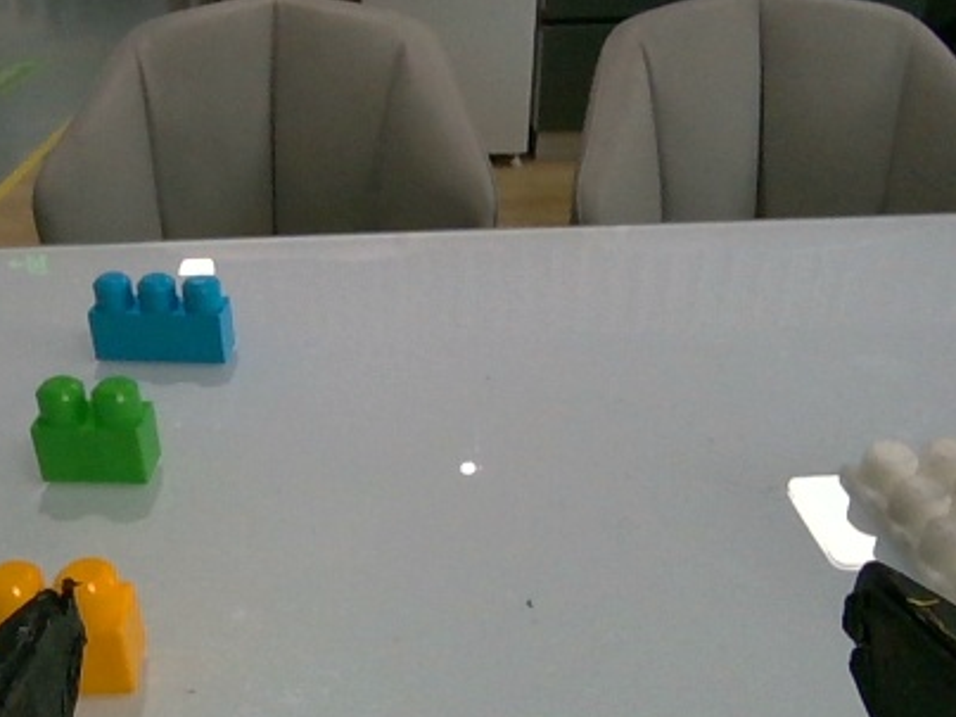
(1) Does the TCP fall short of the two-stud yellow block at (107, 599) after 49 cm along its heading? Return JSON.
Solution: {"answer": false}
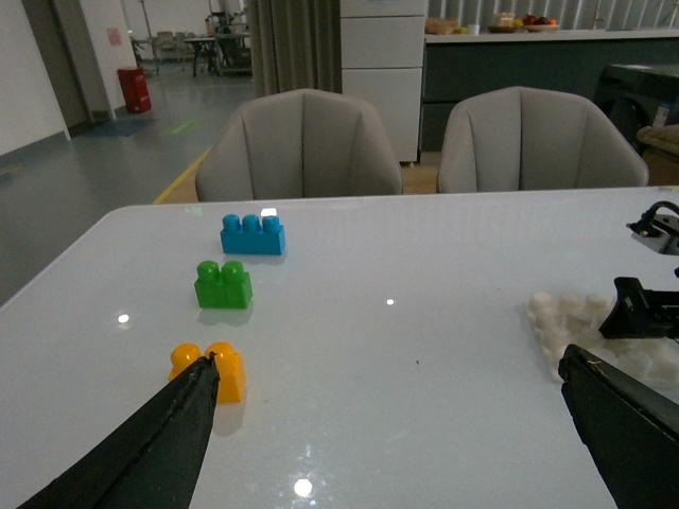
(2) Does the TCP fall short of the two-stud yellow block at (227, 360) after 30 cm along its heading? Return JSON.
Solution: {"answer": false}
